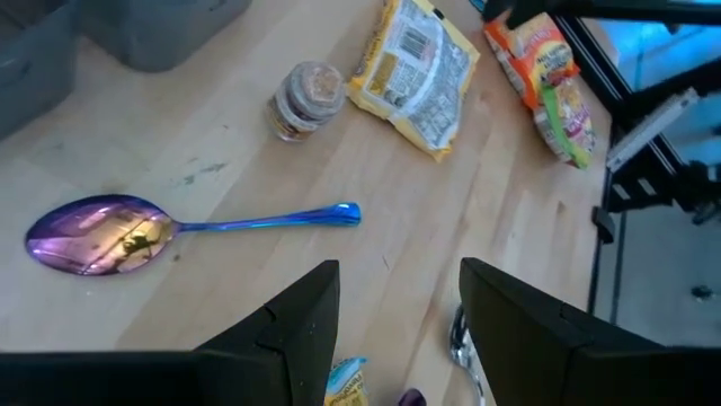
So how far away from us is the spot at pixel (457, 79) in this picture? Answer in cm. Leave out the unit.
35.8
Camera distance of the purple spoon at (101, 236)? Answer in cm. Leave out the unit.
19.3
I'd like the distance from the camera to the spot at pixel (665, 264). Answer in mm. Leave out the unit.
2676
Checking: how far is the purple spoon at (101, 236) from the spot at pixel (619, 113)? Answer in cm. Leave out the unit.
72.3
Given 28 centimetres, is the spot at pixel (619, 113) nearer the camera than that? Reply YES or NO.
NO
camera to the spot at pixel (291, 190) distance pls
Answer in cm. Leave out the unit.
26.6
